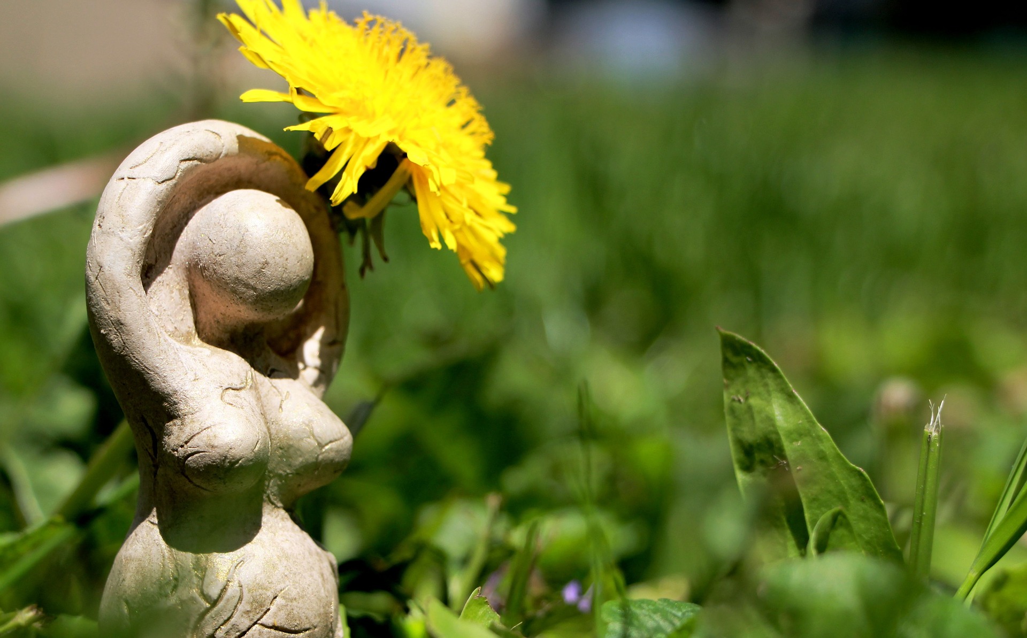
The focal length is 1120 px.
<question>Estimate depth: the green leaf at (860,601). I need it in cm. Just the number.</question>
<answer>10.9</answer>
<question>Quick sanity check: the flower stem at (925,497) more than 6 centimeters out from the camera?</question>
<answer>yes</answer>
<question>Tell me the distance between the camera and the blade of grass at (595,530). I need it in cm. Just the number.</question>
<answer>12.6</answer>
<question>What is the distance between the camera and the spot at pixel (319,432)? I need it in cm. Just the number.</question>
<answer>12.7</answer>
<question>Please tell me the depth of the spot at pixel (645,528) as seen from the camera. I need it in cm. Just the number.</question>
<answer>18.4</answer>
